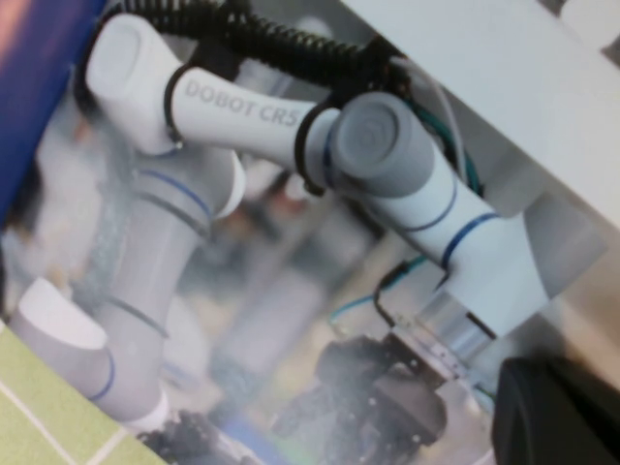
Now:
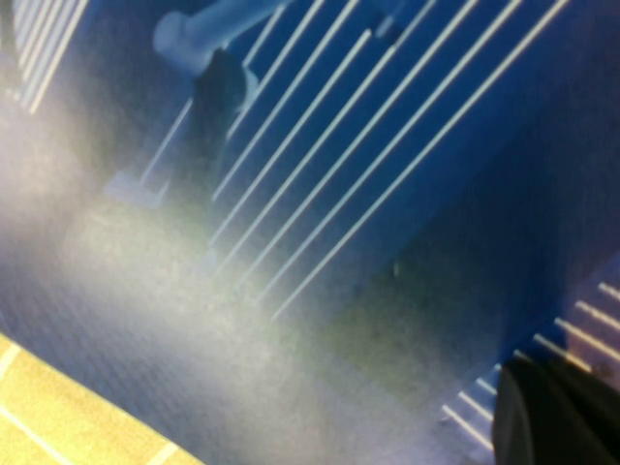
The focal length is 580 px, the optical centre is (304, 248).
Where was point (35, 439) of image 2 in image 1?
out of view
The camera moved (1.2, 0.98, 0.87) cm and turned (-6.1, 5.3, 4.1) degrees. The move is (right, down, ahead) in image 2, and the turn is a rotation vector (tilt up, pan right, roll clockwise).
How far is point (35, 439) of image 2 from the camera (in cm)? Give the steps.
Same point in image 1: out of view, so can't triangulate
Estimated depth ≈ 17.0 cm
